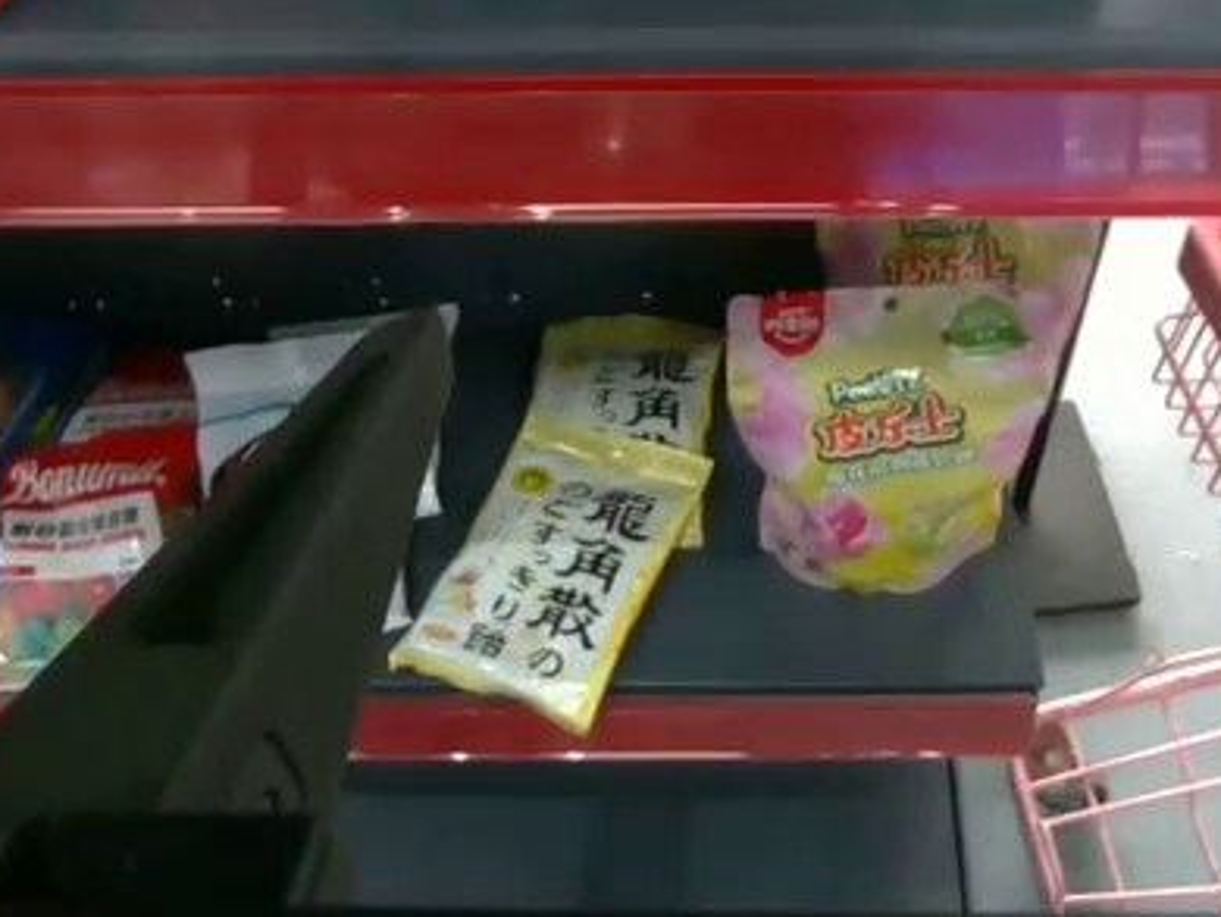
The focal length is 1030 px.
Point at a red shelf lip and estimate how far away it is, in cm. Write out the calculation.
Pixel: (349, 148)
Edge pixels: (539, 77), (540, 218)
Size in the image = √((540 - 539)² + (218 - 77)²) = 141 px
True size ≈ 3.8 cm
Depth = focal length · true size / size in the image = 1030 · 3.8 / 141 = 27.8 cm
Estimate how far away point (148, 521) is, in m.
0.623
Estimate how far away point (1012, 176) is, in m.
0.278
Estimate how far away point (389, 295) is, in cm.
74.7
